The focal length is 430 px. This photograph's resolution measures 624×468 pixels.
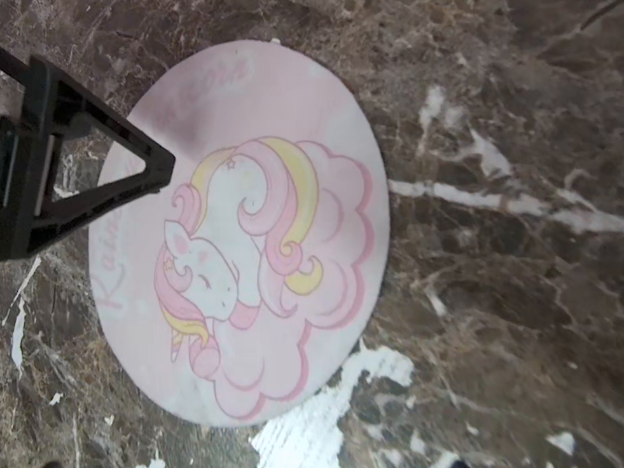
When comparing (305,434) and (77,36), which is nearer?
(305,434)

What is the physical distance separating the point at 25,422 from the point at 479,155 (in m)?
0.29

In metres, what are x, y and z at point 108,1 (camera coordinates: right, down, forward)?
(-0.136, -0.146, 0.260)

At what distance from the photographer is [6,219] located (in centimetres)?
12.9

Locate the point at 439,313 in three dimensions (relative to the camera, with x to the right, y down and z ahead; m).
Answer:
(0.047, 0.027, 0.176)

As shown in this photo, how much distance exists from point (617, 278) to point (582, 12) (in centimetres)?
8.9

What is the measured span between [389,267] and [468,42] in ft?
0.30

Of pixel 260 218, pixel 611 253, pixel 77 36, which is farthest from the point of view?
pixel 77 36

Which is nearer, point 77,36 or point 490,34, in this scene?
point 490,34

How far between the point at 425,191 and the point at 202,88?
12.8cm

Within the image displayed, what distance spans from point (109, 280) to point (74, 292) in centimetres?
3.1

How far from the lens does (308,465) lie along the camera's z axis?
0.19m

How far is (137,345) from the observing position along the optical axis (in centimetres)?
22.9

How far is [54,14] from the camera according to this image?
0.28 meters

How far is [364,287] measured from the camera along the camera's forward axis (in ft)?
0.61

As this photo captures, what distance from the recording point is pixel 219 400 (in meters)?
0.21

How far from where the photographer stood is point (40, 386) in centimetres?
25.5

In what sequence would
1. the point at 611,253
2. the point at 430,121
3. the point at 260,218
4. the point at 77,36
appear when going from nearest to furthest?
1. the point at 611,253
2. the point at 430,121
3. the point at 260,218
4. the point at 77,36

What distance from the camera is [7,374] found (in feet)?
0.88

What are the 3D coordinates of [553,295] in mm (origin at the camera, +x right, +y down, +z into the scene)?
(81, 19, 163)

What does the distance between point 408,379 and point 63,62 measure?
0.28 meters

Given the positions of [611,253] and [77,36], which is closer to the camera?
[611,253]

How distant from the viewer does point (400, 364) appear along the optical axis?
0.590ft
